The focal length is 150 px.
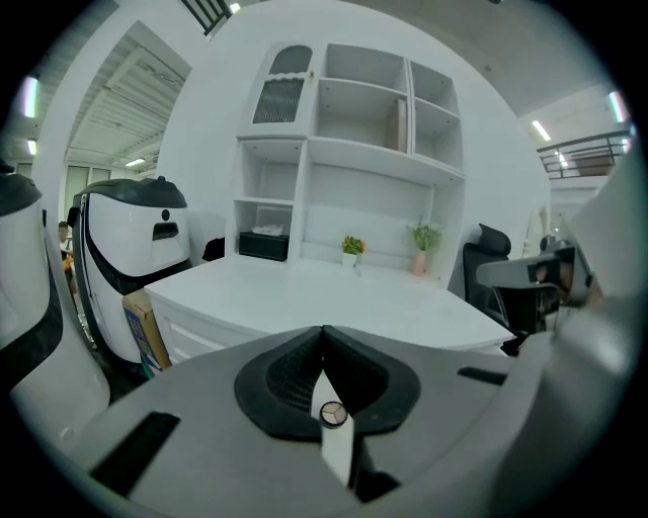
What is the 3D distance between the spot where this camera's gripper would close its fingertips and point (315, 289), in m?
0.33

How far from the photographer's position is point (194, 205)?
81.6 centimetres

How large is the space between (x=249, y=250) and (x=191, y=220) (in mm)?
647

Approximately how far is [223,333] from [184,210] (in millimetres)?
803

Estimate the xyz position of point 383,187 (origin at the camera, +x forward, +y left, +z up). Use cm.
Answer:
(74.1, -32.9, 35.5)

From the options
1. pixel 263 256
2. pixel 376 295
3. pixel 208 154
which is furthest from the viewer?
pixel 208 154

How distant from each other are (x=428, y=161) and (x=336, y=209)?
480mm

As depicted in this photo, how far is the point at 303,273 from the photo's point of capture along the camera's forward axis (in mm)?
554

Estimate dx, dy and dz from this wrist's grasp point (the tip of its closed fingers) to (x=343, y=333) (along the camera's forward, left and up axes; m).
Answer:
(-0.016, -0.007, 0.001)

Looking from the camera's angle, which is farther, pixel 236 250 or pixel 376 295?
pixel 236 250

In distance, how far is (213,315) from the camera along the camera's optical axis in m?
0.24

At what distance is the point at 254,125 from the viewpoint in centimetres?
47.4

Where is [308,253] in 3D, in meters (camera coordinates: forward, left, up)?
(0.798, 0.069, 0.004)

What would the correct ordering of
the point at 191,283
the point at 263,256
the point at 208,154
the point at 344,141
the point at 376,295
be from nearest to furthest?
the point at 191,283
the point at 376,295
the point at 344,141
the point at 263,256
the point at 208,154

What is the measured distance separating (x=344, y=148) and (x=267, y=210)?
499mm

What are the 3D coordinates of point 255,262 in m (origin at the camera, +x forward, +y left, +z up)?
(0.576, 0.260, -0.033)

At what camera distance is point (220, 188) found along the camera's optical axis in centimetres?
79.0

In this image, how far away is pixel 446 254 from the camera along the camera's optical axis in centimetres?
60.3

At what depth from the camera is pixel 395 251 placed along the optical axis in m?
0.80

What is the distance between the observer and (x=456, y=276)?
0.77m

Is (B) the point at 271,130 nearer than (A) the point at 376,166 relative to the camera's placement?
Yes

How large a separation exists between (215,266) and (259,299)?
274 millimetres

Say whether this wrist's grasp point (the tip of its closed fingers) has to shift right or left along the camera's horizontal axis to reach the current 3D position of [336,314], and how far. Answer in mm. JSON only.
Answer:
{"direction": "right", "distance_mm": 26}

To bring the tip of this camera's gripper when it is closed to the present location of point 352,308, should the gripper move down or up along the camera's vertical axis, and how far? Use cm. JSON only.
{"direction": "down", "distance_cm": 7.9}

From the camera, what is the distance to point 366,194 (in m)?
0.75

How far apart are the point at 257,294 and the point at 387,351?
0.34 metres

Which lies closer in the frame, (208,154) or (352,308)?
(352,308)
